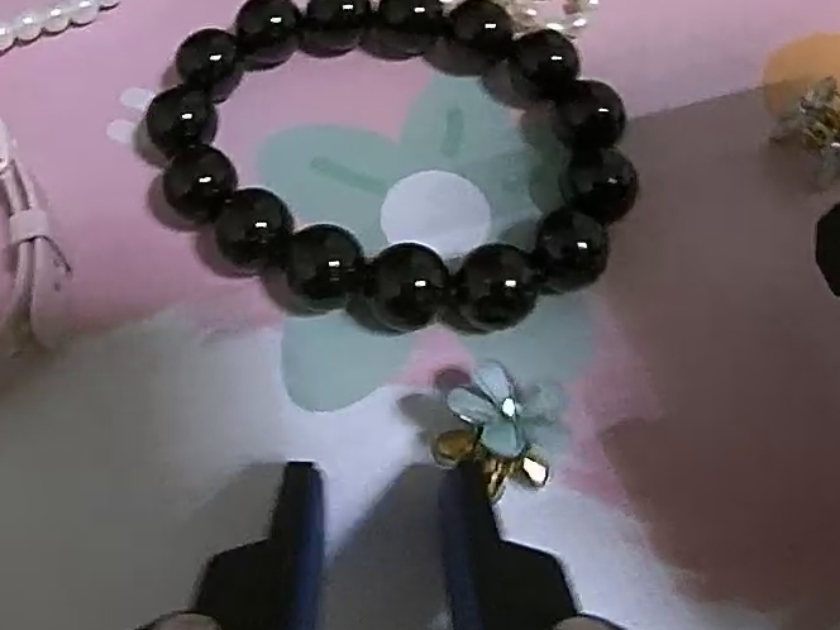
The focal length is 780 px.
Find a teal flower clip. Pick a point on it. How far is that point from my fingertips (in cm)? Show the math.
Where the fingertips would meet: at (368, 497), depth ≈ 13.1 cm
Teal flower clip: at (511, 419), depth ≈ 13.3 cm
Ahead = object depth - fingertip depth = 13.3 - 13.1 = 0.2 cm
Right of the fingertips ≈ 2.5 cm
Down from the fingertips ≈ -1.3 cm
Straight-line distance = sqrt(ahead^2 + right^2 + down^2) = sqrt(0.2^2 + 2.5^2 + (-1.3)^2) = 2.8 cm
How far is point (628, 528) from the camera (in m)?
0.126
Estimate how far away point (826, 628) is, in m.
0.116
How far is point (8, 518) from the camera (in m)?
0.130
